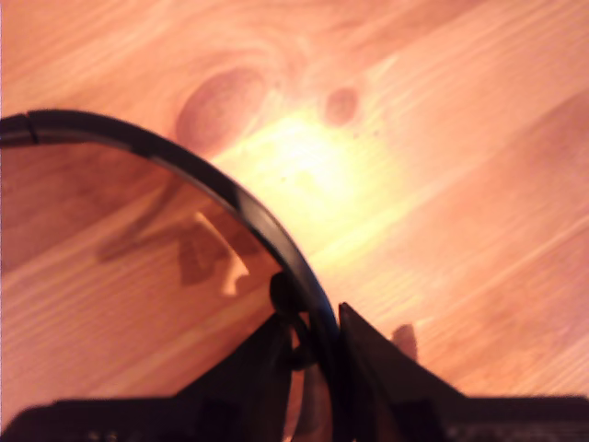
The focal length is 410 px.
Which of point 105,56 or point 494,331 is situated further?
point 494,331

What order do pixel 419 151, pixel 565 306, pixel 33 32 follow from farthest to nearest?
pixel 565 306
pixel 419 151
pixel 33 32

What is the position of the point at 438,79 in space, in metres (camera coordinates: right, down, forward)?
(0.048, -0.051, 0.145)

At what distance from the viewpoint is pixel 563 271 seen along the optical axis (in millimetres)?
167

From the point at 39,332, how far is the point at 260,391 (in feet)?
0.273

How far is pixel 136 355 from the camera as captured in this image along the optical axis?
136mm

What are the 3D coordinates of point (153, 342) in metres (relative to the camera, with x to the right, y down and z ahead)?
(-0.048, 0.038, 0.137)

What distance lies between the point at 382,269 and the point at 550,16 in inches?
4.33

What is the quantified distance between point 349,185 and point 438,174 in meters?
0.034

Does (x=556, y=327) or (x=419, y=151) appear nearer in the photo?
(x=419, y=151)

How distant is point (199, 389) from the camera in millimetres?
83

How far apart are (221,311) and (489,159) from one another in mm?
110

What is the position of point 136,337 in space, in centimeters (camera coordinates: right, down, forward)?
(-5.3, 3.6, 13.6)

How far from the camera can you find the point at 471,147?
151mm

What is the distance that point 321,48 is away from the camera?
5.34 inches

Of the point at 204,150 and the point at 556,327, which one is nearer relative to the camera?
the point at 204,150

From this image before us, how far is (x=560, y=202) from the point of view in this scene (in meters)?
0.162

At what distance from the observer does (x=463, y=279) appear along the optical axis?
0.518ft

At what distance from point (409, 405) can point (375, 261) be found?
3.31 inches

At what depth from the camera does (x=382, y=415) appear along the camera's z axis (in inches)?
3.27

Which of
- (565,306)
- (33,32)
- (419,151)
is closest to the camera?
(33,32)

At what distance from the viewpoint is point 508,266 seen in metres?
0.161

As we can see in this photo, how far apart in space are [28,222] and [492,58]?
0.531 ft
